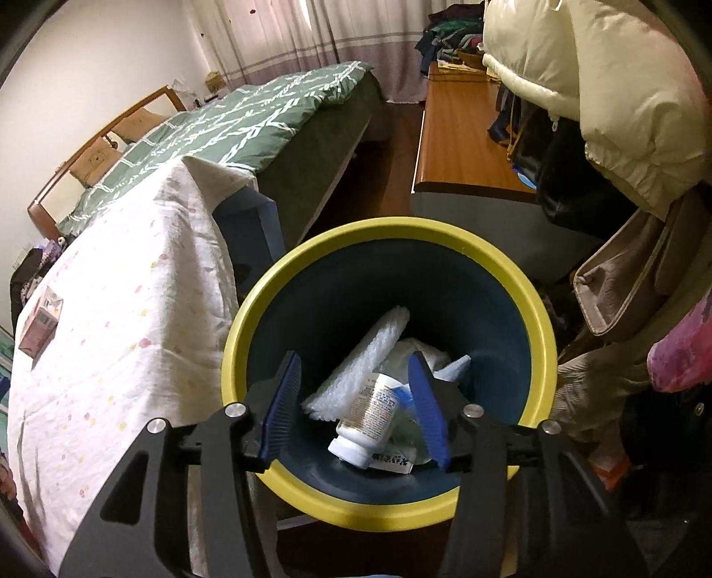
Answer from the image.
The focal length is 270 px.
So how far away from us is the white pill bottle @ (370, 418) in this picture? 8.3 inches.
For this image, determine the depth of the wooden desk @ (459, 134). 22.0 inches.
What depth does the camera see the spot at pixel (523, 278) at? 6.8 inches.
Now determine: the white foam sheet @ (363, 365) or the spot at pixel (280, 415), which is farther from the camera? The white foam sheet @ (363, 365).
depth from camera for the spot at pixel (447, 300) 9.9 inches.
